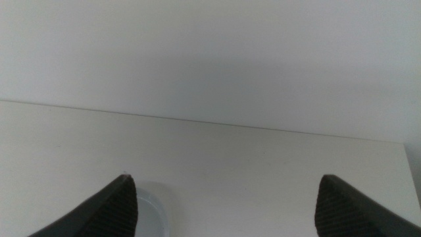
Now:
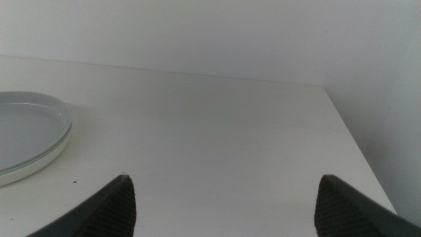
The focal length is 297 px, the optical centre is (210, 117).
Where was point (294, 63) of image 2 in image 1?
[373, 128]
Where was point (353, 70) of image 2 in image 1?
out of view
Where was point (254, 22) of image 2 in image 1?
[332, 96]
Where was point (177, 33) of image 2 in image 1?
[251, 102]
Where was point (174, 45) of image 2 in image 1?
[248, 111]
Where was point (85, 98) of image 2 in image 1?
[175, 180]
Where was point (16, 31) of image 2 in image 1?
[109, 97]
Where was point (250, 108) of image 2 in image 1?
hidden
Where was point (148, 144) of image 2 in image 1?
out of view
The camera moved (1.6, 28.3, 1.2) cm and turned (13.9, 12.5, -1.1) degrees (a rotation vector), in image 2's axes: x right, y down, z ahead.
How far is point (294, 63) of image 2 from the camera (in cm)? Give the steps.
Match in image 1: (373, 128)
Lens distortion: small
With the camera's turn undone = (373, 128) rotated by (-13.9, -12.5, 1.1) degrees = (300, 201)
Shift in y = 201 − 63 = 138 px
Pixels from centre = 201 − 117 = 84 px
Depth = (focal length × move down − pixels from centre × move ahead) ÷ shift = (297 × 28.3 − 84 × 1.2) ÷ 138 = (8405.1 − 100.8) ÷ 138 = 8304.3 ÷ 138 = 60.2 cm
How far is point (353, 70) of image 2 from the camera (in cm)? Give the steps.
Match in image 1: out of view, so can't triangulate
Depth by eye ≈ 60.4 cm
